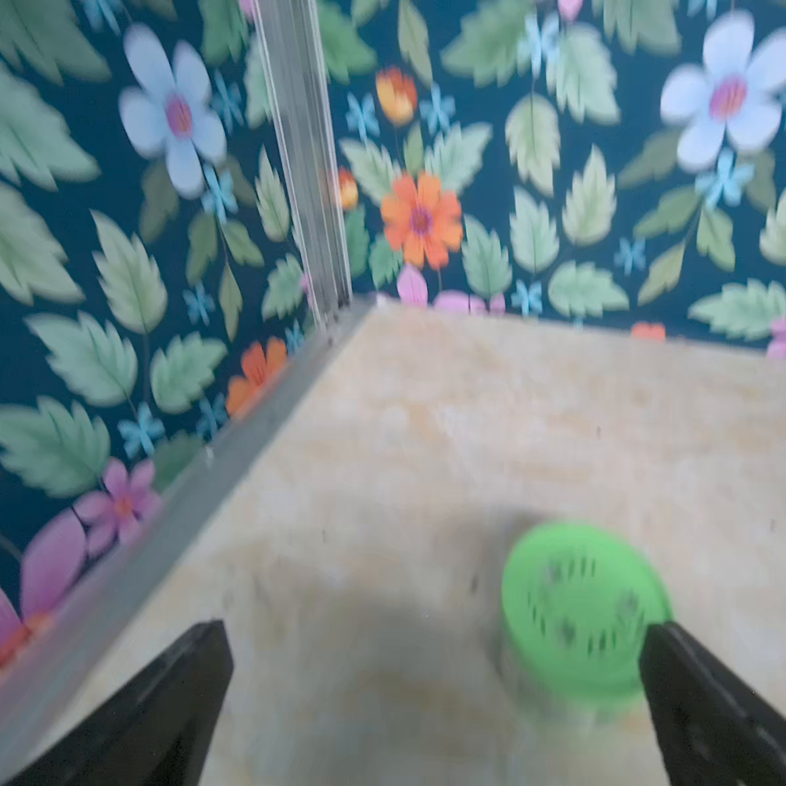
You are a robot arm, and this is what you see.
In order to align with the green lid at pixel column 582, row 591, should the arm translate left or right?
right
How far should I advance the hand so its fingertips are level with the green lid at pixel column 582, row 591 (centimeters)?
7.1 cm
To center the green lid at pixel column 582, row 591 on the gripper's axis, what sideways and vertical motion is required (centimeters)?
5.9 cm to the right, 6.9 cm down
